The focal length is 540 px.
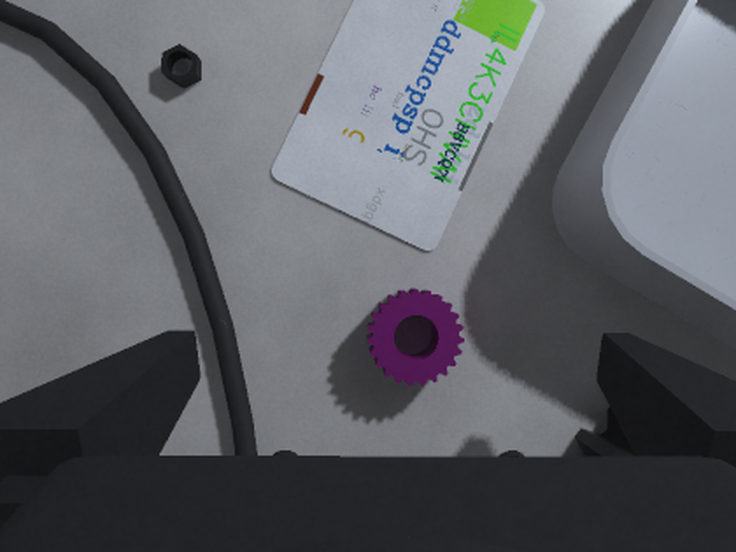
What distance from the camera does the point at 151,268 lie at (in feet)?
0.529

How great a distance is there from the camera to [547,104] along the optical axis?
164mm

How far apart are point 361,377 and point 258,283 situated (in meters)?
0.041

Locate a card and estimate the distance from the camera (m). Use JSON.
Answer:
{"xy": [409, 90], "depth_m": 0.163}

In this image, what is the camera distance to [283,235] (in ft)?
0.532

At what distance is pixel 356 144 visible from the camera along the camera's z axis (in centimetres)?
16.2

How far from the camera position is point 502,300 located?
0.163m

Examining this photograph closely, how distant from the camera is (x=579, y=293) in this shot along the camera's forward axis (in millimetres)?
164

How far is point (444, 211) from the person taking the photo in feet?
0.533

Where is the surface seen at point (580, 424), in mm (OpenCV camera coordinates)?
(66, 46, 163)

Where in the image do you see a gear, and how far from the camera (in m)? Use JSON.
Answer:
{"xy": [431, 353], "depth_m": 0.150}

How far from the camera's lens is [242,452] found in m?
0.155

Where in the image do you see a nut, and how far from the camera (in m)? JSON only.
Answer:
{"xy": [176, 56], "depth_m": 0.160}

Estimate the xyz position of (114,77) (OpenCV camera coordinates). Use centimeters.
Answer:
(-7.1, -5.6, 15.9)
